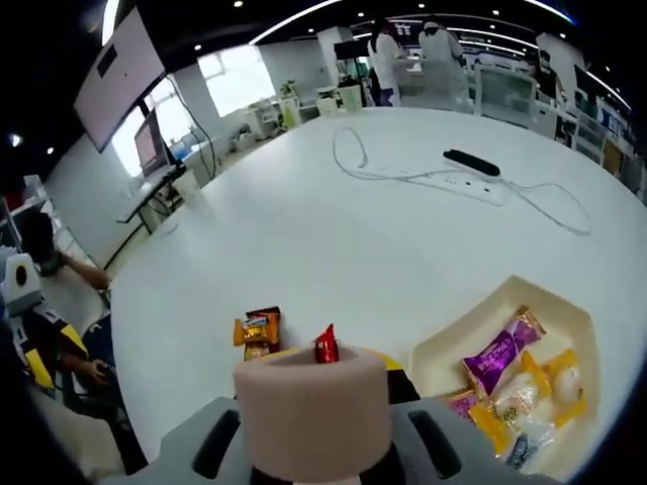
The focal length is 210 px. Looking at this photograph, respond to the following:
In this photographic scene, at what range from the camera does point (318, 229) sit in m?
0.283

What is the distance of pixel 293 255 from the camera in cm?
26.3

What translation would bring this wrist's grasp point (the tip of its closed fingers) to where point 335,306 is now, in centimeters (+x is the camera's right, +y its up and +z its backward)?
(-0.4, 0.1, -7.2)

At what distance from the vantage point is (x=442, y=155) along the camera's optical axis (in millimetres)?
351

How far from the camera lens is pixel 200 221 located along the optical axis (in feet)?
1.352

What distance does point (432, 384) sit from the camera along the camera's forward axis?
0.390 ft

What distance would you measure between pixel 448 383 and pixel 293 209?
30.7cm

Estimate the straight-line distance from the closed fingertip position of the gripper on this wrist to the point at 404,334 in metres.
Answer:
0.067

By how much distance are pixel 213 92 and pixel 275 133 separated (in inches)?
69.60

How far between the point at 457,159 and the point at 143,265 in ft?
2.353

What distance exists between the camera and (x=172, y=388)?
0.530 ft

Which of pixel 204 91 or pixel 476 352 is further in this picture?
pixel 204 91

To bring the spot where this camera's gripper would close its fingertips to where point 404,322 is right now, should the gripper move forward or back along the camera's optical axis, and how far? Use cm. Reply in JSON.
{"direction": "forward", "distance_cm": 4.2}

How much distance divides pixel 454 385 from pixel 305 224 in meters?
0.261

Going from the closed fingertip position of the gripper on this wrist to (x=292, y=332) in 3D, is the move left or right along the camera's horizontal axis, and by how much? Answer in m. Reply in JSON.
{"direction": "left", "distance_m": 0.044}

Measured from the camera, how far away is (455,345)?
132mm

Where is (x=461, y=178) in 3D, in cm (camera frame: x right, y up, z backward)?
(22.0, 11.7, -28.7)

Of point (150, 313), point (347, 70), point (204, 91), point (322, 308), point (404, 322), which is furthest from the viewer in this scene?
point (204, 91)

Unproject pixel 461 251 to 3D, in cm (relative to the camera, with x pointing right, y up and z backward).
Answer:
(14.6, -0.2, -20.0)

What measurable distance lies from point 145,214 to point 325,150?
1256mm

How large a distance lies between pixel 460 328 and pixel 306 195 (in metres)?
0.302

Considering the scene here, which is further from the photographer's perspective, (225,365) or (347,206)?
(347,206)

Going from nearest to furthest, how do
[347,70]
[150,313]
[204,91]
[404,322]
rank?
[404,322], [150,313], [347,70], [204,91]

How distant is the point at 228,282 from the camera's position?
0.850 feet

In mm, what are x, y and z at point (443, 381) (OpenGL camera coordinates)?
(85, -97, -118)

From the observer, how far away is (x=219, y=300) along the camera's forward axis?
9.47 inches
